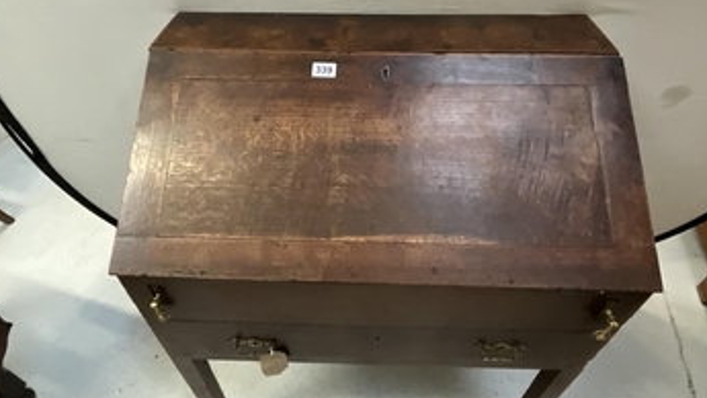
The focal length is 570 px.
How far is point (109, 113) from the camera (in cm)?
129.8
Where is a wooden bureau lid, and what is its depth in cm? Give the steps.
Location: (386, 154)
Endpoints: (136, 146), (640, 167)
Span in pixels = √((640 − 136)² + (167 − 146)²) = 504 px
Actual span ≈ 80.8 cm
Distance = focal length × actual span / span in pixels = 570 × 80.8 / 504 = 91.4 cm
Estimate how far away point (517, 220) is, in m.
0.878
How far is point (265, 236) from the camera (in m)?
0.882
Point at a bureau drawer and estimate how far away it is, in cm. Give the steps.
Location: (380, 306)
Endpoints: (130, 294), (634, 310)
Span in pixels = √((634 − 130)² + (310 − 294)²) = 504 px
Actual span ≈ 81.2 cm
Distance = focal length × actual span / span in pixels = 570 × 81.2 / 504 = 91.8 cm
